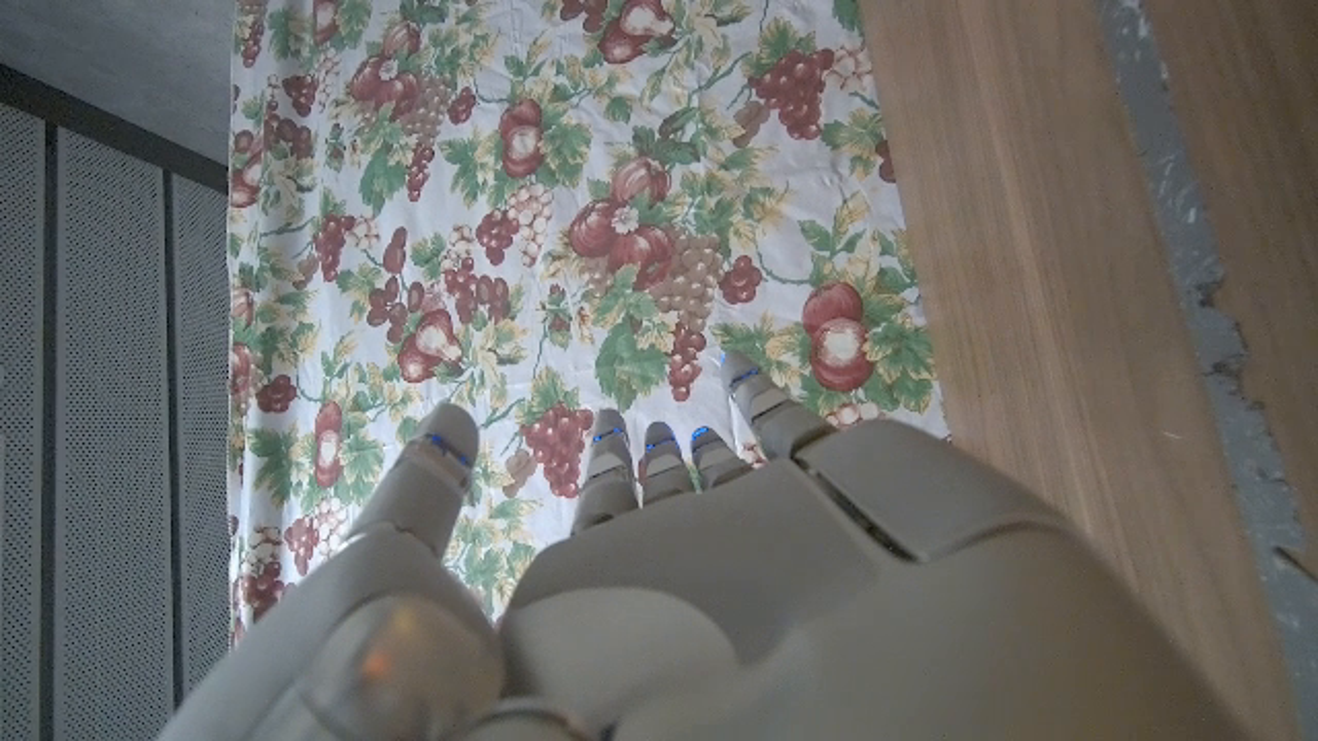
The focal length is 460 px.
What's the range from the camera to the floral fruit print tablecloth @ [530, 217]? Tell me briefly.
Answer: 53.6 cm.
